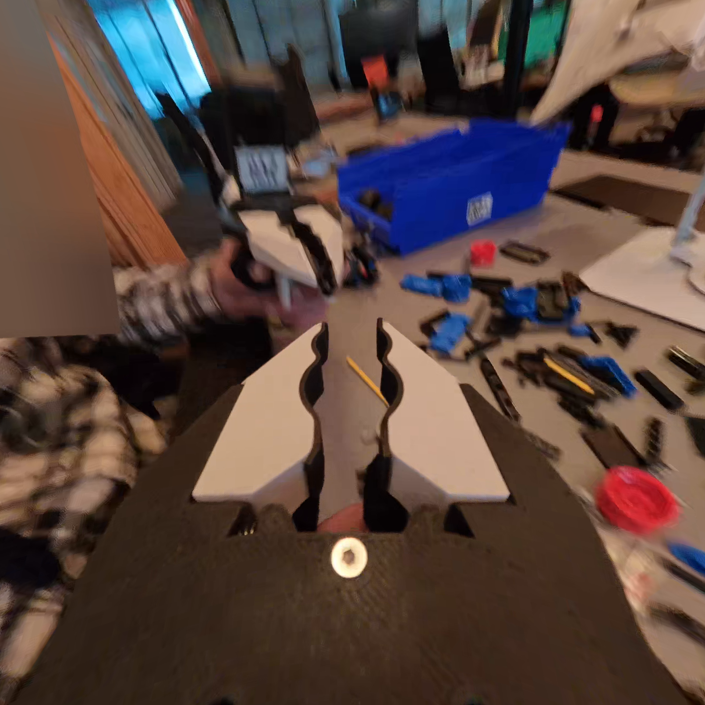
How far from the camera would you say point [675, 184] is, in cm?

44 cm

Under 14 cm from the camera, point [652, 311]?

nope

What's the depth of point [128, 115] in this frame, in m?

4.06 m

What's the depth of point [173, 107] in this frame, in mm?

1743 mm

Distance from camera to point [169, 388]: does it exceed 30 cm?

yep

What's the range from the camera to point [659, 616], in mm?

141 mm

